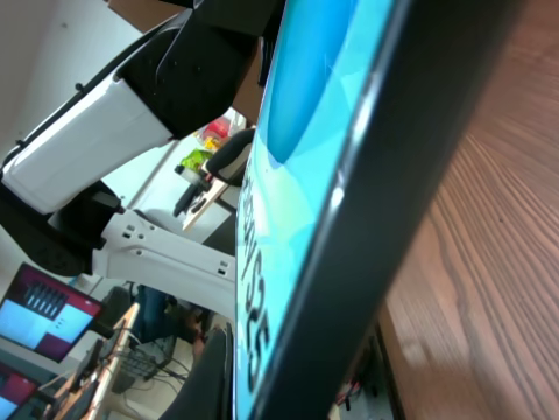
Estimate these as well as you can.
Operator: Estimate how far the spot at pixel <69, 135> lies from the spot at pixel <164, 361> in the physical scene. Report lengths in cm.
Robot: 284.8 cm
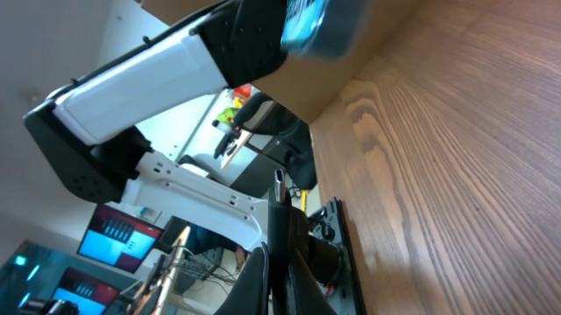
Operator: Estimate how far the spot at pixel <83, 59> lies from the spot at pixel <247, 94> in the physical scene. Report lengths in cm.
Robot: 148.4 cm
